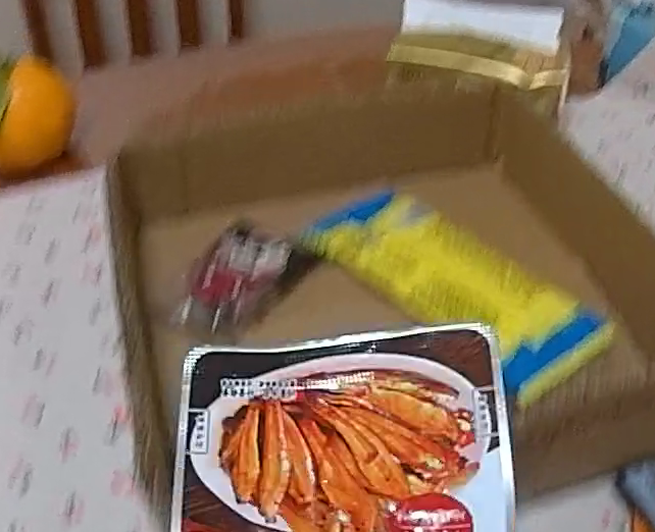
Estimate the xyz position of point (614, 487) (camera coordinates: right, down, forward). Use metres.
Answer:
(0.137, 0.102, 0.331)

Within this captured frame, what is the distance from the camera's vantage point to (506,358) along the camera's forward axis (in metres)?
0.353

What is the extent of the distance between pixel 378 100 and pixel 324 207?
74mm

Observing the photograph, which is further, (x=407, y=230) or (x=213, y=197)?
(x=213, y=197)

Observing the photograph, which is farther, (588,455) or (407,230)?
(407,230)

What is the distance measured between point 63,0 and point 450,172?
91.6 cm

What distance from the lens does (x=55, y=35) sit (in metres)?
1.189

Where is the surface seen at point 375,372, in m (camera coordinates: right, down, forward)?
(0.011, 0.023, 0.166)

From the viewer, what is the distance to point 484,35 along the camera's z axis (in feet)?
1.845

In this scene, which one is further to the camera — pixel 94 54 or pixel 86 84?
pixel 94 54

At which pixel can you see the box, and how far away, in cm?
(639, 233), 36.2 cm

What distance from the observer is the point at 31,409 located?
369mm

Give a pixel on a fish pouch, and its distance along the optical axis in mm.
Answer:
(348,509), 145 mm

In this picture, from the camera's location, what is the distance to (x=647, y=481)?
31.8cm

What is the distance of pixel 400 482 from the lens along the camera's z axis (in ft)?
0.486

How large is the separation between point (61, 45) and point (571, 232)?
1036mm

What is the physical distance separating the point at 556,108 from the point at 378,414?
1.422 ft

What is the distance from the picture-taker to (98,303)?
0.429 metres

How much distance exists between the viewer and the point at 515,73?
527 millimetres
